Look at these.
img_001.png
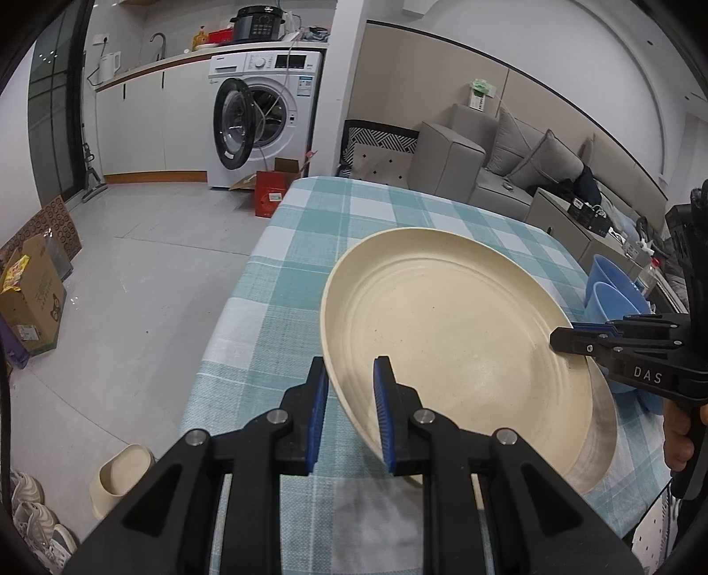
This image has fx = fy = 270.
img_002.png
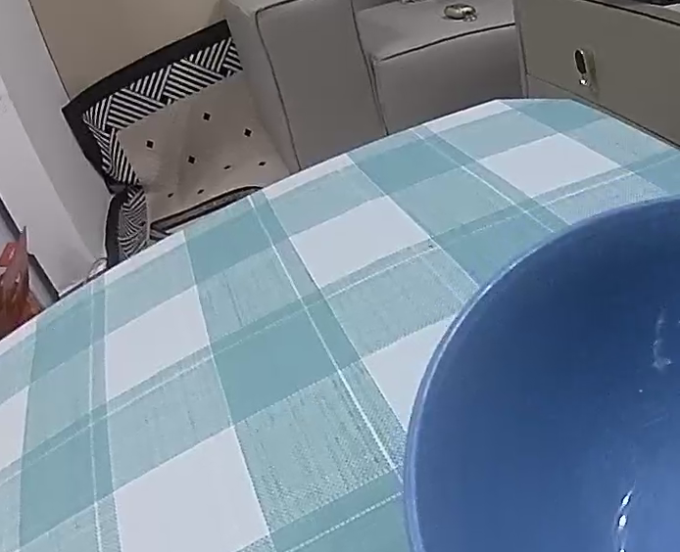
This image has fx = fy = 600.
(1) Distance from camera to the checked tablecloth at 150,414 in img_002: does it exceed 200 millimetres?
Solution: yes
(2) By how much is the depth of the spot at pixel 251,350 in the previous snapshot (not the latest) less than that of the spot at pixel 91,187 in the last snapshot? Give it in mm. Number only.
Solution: 1434
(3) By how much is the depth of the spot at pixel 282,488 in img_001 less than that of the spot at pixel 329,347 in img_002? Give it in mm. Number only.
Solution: 185
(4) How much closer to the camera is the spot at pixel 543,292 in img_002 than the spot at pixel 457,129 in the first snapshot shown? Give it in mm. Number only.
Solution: 1331
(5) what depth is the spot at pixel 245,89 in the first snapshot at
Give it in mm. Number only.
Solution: 844
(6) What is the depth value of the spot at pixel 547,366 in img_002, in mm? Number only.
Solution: 159
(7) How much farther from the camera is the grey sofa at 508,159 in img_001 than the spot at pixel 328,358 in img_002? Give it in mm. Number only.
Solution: 1075
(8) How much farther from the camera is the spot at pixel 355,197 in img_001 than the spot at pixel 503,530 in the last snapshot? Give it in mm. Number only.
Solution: 353
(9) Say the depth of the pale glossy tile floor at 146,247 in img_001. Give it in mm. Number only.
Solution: 967
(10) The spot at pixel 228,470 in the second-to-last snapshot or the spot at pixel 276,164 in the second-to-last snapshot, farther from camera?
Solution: spot at pixel 276,164 in the second-to-last snapshot
